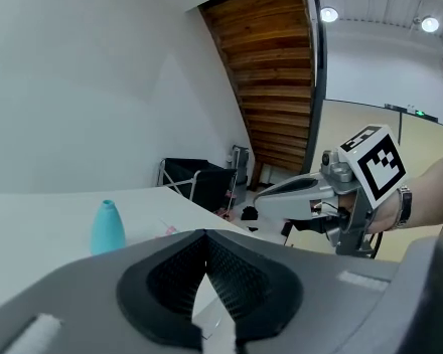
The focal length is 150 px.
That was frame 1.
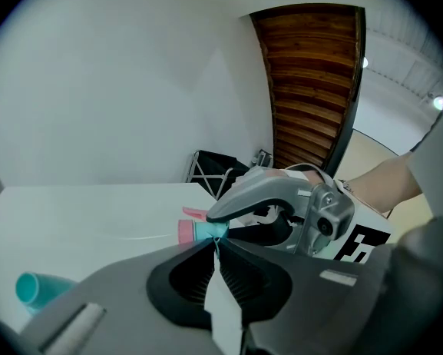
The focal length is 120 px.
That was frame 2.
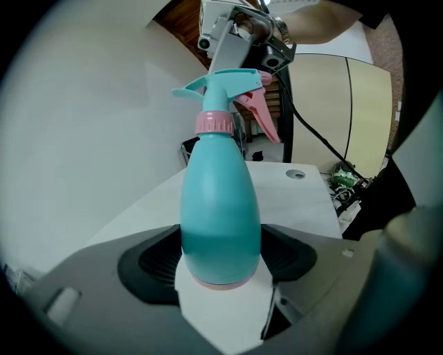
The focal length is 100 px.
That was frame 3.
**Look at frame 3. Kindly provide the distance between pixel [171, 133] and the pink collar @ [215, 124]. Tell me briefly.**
4.3 feet

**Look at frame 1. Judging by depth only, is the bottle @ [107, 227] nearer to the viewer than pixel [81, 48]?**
Yes

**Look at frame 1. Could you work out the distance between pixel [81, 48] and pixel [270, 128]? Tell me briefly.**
Roughly 9.3 feet.

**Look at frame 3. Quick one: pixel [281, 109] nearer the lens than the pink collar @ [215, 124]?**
No

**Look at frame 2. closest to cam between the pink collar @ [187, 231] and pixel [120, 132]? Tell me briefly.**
The pink collar @ [187, 231] sits closer.

